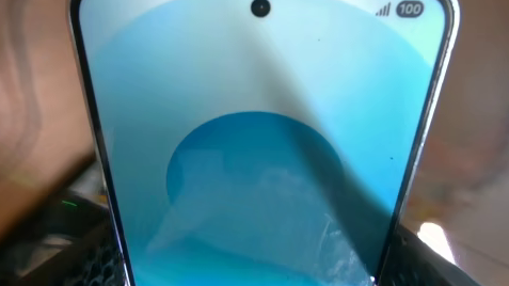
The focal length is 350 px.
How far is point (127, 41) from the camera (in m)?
0.065
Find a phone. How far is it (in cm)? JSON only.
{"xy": [260, 76], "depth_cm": 6.8}
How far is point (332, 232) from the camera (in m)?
0.084
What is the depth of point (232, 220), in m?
0.084
